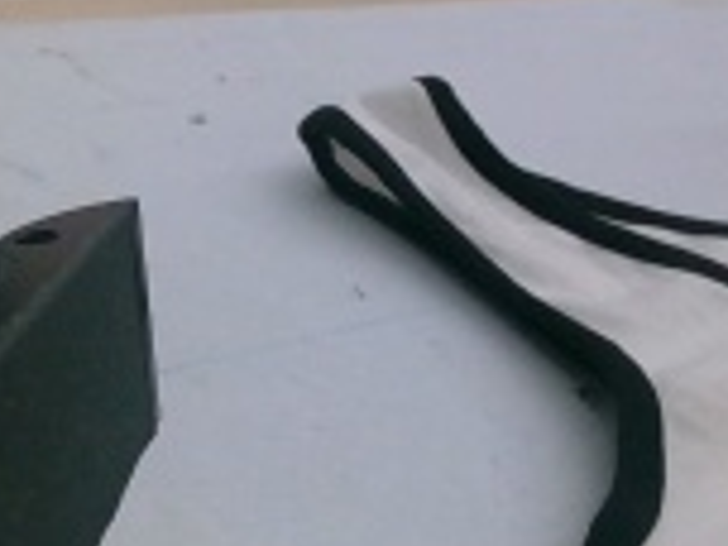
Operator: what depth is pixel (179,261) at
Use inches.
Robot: approx. 9.8 in
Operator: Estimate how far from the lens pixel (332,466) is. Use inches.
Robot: approx. 7.6 in
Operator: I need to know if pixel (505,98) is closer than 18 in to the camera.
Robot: yes
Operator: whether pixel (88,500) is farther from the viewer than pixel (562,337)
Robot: no
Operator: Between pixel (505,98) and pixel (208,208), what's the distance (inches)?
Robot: approx. 5.3 in
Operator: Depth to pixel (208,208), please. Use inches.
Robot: approx. 10.7 in
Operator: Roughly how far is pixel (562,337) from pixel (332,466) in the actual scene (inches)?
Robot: approx. 2.6 in
